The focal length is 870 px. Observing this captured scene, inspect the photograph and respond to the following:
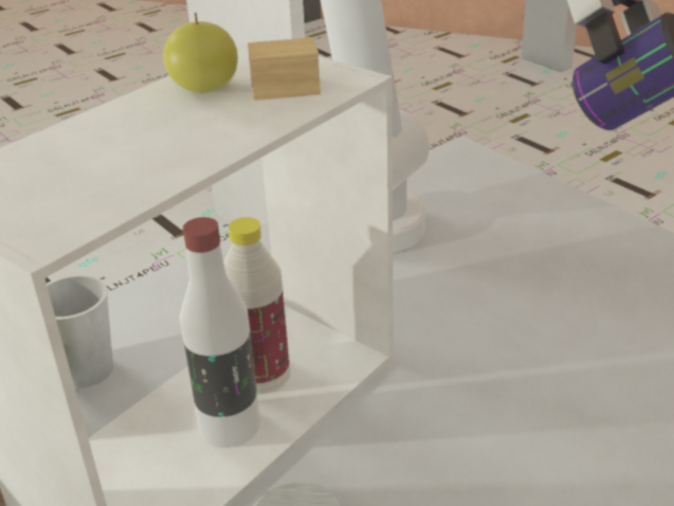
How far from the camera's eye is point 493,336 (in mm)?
970

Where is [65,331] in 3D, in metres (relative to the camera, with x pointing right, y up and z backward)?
(-0.269, -0.078, -0.876)

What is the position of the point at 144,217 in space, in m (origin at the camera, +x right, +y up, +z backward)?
(-0.129, 0.024, -0.591)

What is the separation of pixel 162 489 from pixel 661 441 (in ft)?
1.544

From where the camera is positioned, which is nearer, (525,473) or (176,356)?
(525,473)

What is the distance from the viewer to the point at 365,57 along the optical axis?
1.000 meters

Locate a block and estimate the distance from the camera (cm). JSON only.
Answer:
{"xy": [284, 68], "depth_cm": 71.9}

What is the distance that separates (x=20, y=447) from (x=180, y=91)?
31.7 cm

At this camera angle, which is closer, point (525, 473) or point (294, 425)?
point (525, 473)

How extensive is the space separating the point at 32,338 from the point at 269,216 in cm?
41.0

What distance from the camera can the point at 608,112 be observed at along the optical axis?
2.748 ft

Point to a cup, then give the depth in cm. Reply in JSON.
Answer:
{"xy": [84, 327], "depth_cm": 88.0}

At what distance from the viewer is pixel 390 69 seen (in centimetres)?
102.8

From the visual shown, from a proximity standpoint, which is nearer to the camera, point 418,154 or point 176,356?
point 176,356

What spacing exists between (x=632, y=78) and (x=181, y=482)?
0.560 m

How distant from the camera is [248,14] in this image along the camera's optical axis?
194.3 centimetres

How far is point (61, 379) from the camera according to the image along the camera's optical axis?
582 mm

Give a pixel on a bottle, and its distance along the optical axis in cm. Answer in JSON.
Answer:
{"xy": [217, 342], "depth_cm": 76.8}

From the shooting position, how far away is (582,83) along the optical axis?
844mm

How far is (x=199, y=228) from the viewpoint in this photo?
28.83 inches
